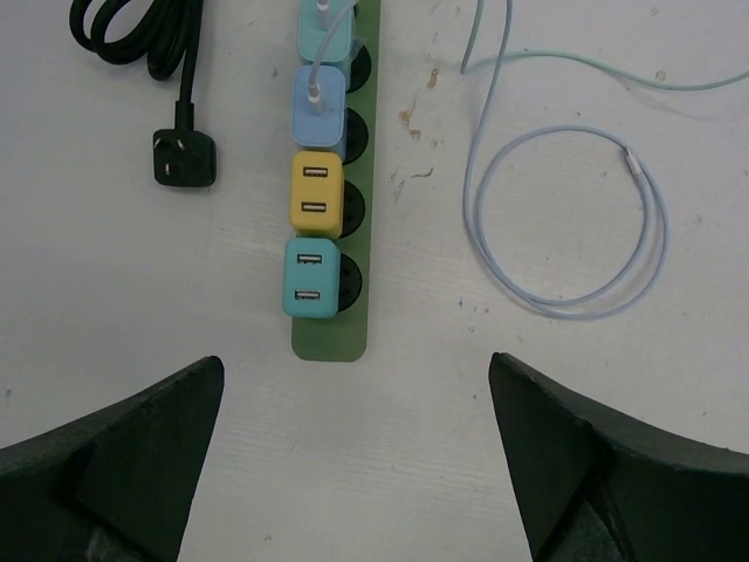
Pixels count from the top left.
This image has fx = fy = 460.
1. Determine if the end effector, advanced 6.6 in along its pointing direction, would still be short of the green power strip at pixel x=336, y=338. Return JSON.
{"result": false}
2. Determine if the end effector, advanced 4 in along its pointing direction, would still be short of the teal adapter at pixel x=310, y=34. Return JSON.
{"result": true}
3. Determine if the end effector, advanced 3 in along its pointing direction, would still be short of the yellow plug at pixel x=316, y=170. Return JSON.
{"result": true}
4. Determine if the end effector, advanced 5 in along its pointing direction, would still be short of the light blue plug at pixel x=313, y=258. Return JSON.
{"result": false}
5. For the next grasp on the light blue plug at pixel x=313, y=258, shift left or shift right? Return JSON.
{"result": "left"}
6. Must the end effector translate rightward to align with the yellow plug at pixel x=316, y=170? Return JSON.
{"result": false}
